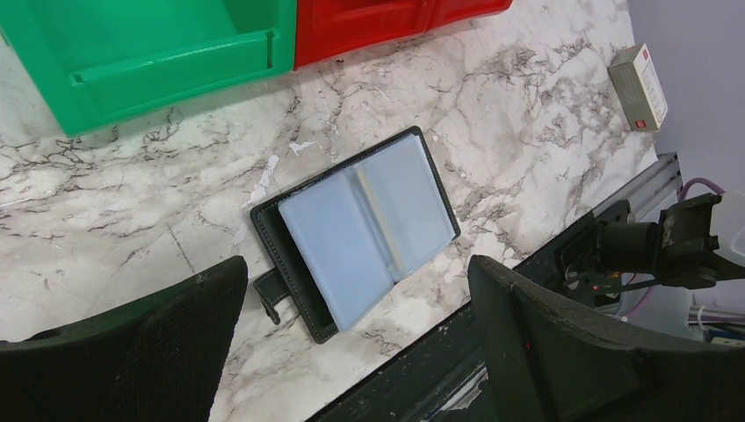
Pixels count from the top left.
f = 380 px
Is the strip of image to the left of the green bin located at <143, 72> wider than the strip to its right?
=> no
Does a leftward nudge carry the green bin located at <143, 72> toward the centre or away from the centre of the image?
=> away from the centre
